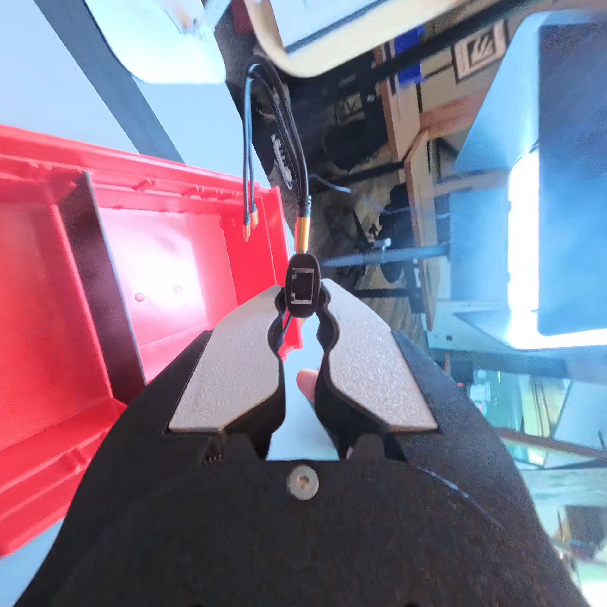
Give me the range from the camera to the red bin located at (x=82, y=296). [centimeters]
roughly 23.3 centimeters

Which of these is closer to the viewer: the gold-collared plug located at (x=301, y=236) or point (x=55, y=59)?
the gold-collared plug located at (x=301, y=236)

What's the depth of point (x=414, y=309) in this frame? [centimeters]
roughly 187.2 centimeters

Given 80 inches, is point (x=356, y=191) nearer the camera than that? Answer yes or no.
no

